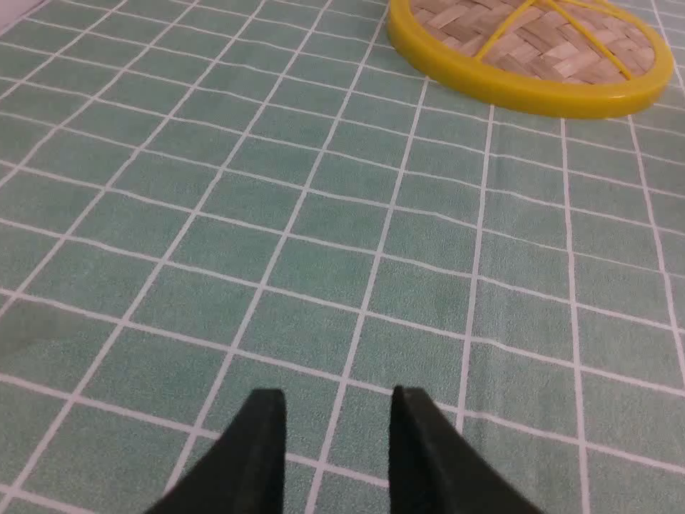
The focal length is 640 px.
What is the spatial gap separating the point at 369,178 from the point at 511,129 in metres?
0.087

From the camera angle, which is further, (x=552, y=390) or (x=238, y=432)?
(x=552, y=390)

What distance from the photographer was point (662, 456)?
202mm

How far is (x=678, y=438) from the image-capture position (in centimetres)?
20.7

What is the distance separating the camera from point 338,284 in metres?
0.235

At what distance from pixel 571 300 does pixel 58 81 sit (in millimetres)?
250

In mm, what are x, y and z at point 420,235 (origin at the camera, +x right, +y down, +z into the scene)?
(31, -9, 261)

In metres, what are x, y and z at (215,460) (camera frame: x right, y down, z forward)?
(-0.017, 0.027, 0.086)

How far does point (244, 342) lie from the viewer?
211 mm

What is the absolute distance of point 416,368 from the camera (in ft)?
0.699

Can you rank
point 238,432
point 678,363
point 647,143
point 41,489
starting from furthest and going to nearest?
point 647,143
point 678,363
point 41,489
point 238,432

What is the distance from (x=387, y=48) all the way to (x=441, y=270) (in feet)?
0.565

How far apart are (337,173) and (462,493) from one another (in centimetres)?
21.3

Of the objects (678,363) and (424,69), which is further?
(424,69)

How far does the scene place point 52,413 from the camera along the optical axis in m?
0.183

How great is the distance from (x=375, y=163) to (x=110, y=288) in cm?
13.0

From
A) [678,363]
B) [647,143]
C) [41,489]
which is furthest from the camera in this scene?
[647,143]

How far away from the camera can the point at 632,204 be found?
0.292 m

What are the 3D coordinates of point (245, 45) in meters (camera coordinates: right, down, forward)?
(-0.053, -0.115, 0.351)

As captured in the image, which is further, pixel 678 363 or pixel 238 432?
pixel 678 363

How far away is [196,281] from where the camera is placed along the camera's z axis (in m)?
0.226

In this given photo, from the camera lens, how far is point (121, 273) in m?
0.225

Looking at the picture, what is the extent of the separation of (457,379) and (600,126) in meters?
0.186
